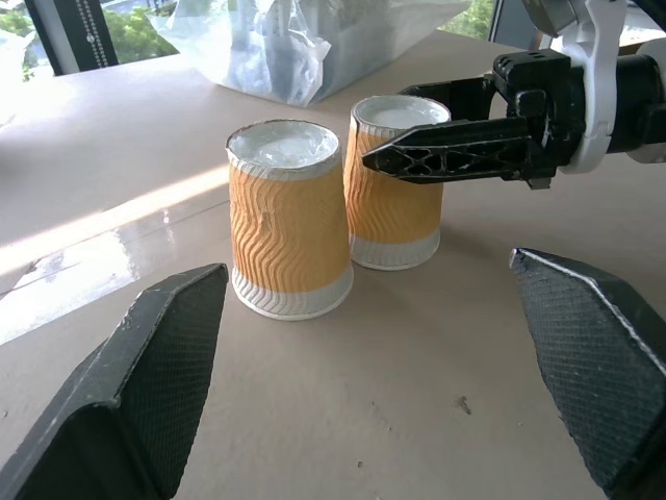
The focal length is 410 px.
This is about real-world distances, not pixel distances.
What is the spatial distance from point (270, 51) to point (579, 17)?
31.3 centimetres

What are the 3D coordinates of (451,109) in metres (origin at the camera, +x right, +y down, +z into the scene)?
(0.073, -0.088, 0.257)

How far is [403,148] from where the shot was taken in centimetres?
19.4

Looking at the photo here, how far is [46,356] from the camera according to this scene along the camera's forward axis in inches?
7.82

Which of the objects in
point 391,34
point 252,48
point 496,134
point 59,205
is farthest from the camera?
point 391,34

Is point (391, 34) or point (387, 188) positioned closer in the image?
point (387, 188)

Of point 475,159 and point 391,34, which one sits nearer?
point 475,159

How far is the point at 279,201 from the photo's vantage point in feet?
0.61

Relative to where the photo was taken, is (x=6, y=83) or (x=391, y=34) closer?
(x=6, y=83)

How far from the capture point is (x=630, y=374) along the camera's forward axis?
0.204 ft

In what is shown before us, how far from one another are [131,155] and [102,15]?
415 millimetres

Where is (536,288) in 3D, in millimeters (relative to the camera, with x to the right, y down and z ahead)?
(42, 8, 85)

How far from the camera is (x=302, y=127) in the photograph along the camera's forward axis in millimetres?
208

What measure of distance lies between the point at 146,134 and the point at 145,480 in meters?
0.40

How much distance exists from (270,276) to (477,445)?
0.12 m

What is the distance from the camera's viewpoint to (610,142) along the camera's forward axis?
0.19m

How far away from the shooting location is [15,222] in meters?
0.29

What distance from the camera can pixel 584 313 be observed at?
0.07m

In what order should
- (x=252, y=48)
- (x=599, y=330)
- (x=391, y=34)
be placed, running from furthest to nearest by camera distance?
(x=391, y=34) → (x=252, y=48) → (x=599, y=330)

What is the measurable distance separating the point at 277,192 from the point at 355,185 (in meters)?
0.06

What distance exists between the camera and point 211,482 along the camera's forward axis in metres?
0.15

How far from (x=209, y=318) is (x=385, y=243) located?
169 mm

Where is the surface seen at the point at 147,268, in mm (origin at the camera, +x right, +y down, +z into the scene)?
(-115, 11, 251)
